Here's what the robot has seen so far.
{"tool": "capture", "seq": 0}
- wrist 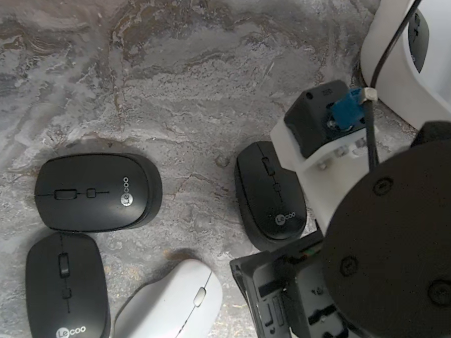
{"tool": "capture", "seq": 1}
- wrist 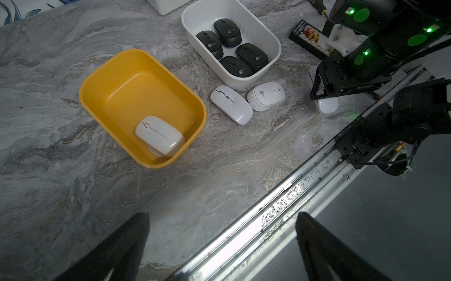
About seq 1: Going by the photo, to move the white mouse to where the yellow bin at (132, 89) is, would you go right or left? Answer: Left.
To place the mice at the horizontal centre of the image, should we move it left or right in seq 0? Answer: Right.
